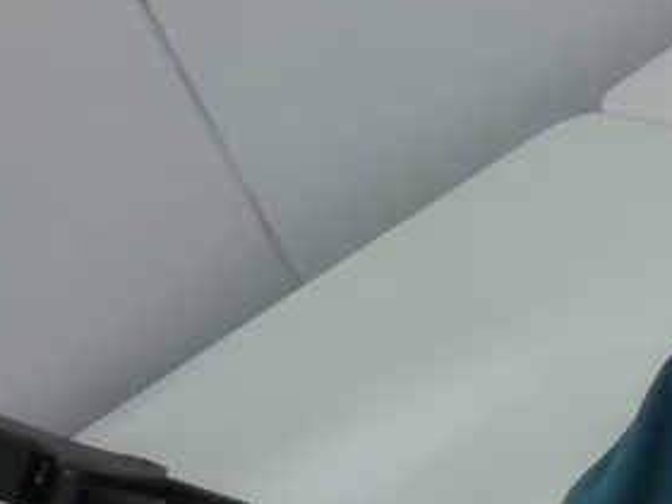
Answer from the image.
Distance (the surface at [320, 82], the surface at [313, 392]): 0.23 m
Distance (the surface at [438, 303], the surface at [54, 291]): 0.25 m
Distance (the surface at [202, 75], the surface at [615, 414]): 0.38 m
